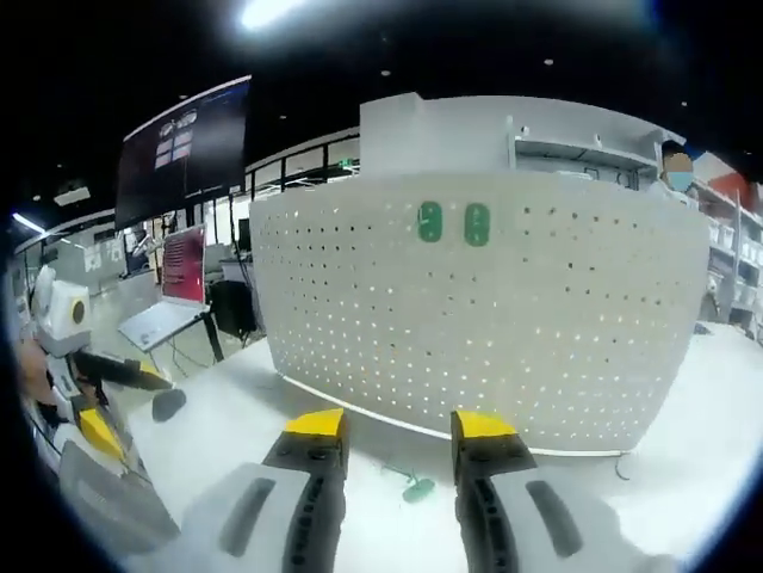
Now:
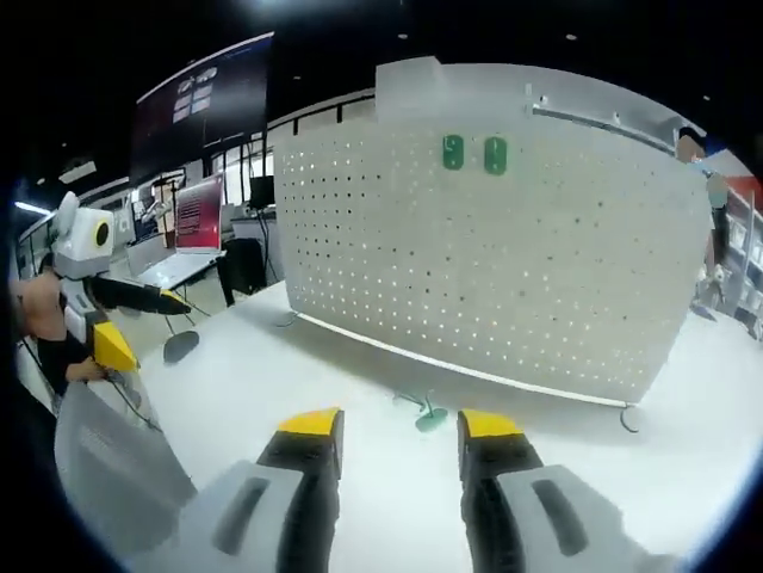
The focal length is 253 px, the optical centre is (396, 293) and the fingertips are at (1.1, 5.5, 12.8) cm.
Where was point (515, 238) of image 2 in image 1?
[499, 309]
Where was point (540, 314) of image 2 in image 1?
[529, 383]
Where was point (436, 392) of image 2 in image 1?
[421, 463]
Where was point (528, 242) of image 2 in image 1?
[513, 313]
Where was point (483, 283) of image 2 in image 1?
[467, 348]
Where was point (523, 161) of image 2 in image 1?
[506, 228]
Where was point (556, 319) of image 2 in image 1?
[545, 385]
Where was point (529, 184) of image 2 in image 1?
[513, 252]
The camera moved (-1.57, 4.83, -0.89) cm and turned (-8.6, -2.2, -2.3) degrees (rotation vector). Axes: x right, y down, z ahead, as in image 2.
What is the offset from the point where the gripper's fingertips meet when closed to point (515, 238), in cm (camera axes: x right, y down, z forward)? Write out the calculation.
Match in image 1: (499, 309)
Lens distortion: too large to triangulate
Estimated depth: about 26.9 cm
Right of the camera: about 14.0 cm
Down from the camera: about -6.5 cm
From the fingertips = (right, down, depth) - fingertips = (14.0, -6.5, 26.9) - (1.1, 5.5, 12.8) = (12.9, -12.0, 14.1) cm
Between the fingers? no
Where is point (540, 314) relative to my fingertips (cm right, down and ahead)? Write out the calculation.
Match in image 1: (529, 383)
Lens distortion: too large to triangulate
Estimated depth: about 28.6 cm
Right of the camera: about 18.4 cm
Down from the camera: about 2.7 cm
From the fingertips = (right, down, depth) - fingertips = (18.4, 2.7, 28.6) - (1.1, 5.5, 12.8) = (17.3, -2.8, 15.8) cm
Between the fingers? no
